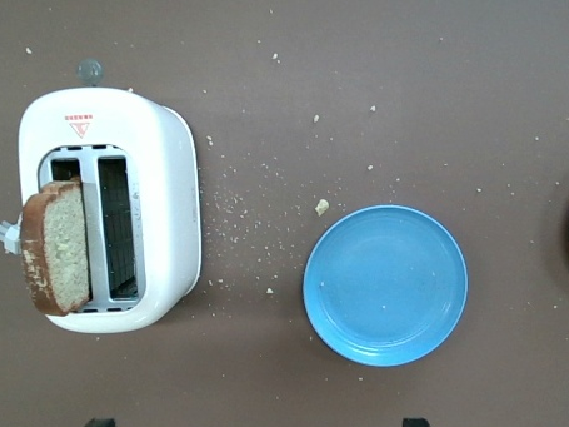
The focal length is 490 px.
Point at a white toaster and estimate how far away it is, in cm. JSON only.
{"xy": [125, 143], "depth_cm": 41.9}
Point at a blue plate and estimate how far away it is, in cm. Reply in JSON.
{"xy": [385, 278], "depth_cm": 59.9}
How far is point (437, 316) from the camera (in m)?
0.600
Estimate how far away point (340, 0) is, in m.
0.560
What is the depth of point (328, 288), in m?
0.599
